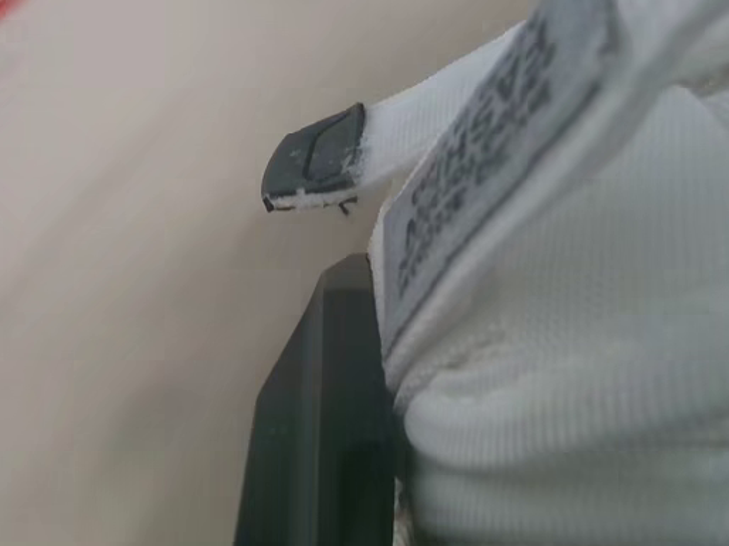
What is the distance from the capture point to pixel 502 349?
0.061 m

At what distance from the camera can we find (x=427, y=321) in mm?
63

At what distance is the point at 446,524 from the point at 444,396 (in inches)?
0.52

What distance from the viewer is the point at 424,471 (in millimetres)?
61

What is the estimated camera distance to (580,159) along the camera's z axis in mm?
67

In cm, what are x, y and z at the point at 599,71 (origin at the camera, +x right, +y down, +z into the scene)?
(2.7, -2.3, 6.3)

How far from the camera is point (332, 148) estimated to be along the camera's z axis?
87 millimetres

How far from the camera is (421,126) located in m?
0.082

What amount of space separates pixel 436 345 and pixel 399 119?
0.037 metres

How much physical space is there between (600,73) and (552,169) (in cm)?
1.2

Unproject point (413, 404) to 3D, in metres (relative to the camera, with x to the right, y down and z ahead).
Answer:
(0.005, 0.015, 0.063)

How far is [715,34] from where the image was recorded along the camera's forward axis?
2.79 inches

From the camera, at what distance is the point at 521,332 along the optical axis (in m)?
0.062

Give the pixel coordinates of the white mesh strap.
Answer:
(602, 375)
